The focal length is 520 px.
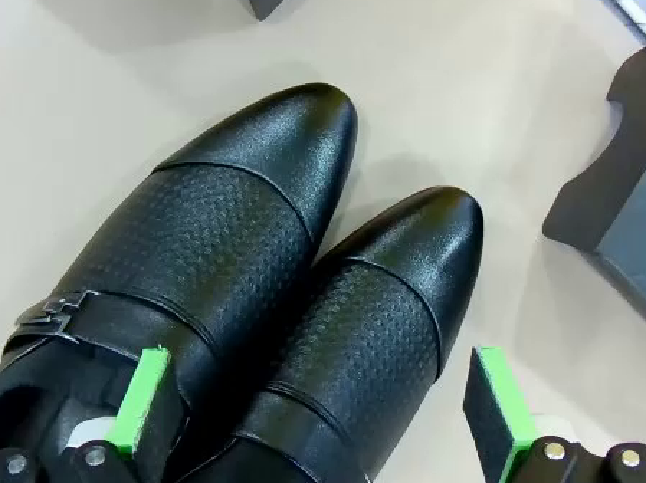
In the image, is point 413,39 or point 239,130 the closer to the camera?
point 239,130

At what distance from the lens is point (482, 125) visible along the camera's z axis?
0.29 m

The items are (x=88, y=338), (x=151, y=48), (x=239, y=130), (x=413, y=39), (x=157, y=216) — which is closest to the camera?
(x=88, y=338)

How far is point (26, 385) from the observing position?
157 mm

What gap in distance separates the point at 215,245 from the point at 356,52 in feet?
0.49

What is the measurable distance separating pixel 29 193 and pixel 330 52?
18.2cm

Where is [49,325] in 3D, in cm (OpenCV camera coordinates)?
(-9.8, 3.1, 16.9)

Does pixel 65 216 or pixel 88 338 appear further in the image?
pixel 65 216

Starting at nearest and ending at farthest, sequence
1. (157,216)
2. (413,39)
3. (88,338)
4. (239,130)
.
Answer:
(88,338), (157,216), (239,130), (413,39)

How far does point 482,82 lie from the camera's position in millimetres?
298

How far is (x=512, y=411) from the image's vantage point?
108 mm

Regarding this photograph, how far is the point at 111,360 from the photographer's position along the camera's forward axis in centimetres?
16.3

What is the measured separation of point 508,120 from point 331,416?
0.21 metres

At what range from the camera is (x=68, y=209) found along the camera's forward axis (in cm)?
24.5

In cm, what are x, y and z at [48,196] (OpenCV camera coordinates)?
(-14.2, -2.2, 24.3)

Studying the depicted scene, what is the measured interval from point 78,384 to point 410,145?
0.685ft

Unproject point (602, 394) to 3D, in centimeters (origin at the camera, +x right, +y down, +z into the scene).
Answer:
(18.1, 10.1, 29.6)

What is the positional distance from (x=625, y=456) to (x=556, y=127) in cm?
26.2

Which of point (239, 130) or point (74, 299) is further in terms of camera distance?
point (239, 130)

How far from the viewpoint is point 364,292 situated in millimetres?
218

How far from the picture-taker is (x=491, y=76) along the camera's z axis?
0.30 metres

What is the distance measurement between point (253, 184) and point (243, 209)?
1.2cm

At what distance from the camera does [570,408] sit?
29.1cm
